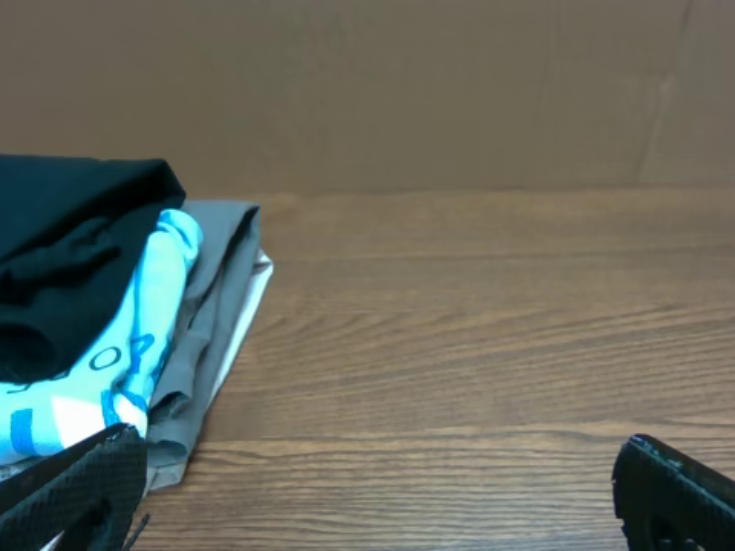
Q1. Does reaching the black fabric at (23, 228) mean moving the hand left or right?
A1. Left.

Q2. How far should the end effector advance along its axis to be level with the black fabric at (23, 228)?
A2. Approx. 183 mm.

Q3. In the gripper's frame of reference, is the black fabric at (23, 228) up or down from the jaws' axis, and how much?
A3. Down by 23 mm.

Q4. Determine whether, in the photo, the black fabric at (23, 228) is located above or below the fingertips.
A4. Above.

